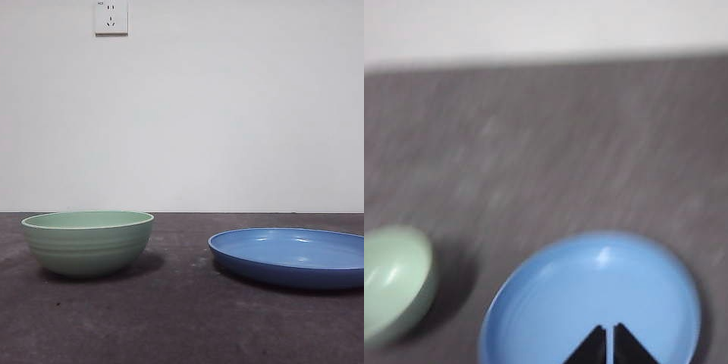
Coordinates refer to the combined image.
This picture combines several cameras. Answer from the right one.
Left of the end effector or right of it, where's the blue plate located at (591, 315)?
left
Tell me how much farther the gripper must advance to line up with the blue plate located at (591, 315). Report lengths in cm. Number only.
26.1
